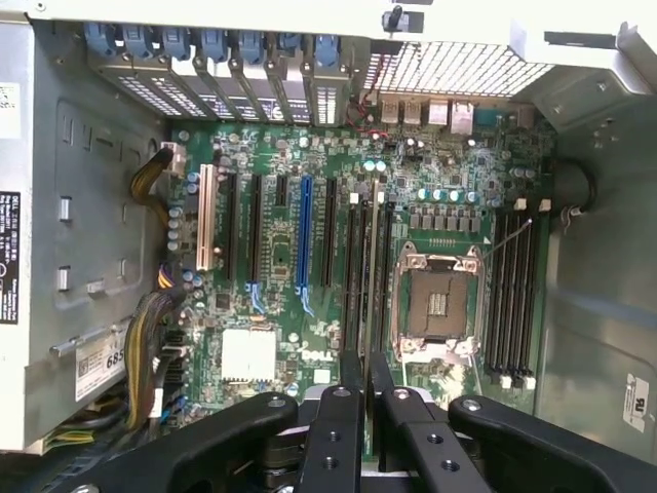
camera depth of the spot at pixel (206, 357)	34.2 centimeters.
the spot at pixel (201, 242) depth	32.4 centimeters.
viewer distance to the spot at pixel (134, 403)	26.6 centimeters.
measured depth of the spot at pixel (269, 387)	34.3 centimeters.
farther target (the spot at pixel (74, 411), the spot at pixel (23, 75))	The spot at pixel (74, 411).
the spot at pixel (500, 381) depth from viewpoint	33.7 centimeters.
